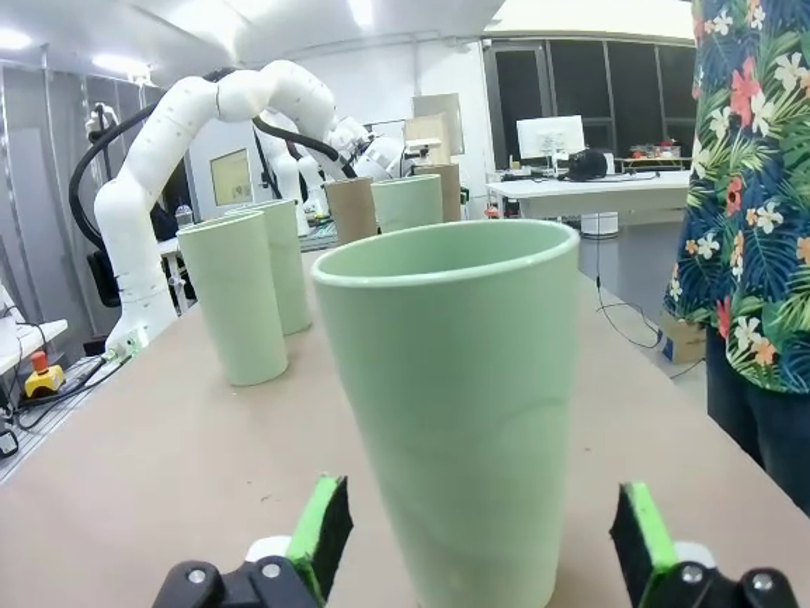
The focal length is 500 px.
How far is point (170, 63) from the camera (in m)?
4.290
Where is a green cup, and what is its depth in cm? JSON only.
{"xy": [407, 202], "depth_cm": 57.3}
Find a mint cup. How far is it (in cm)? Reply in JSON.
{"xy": [447, 318], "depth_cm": 12.8}
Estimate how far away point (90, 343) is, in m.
2.140
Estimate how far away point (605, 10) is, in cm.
508.3
